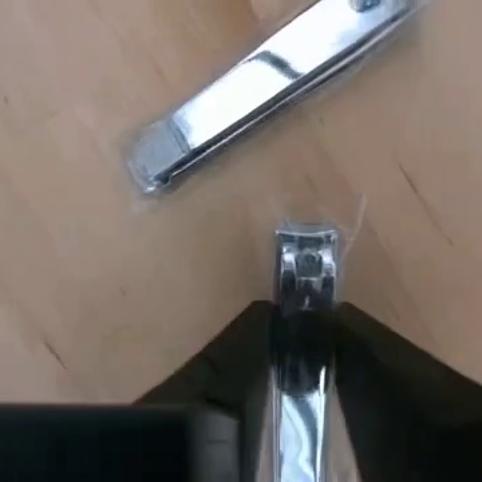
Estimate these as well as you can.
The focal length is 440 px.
The hand-frame displacement from the fingertips to the small silvery nail clipper at (305, 261) is 2 millimeters left, 18 millimeters up and 6 millimeters back.
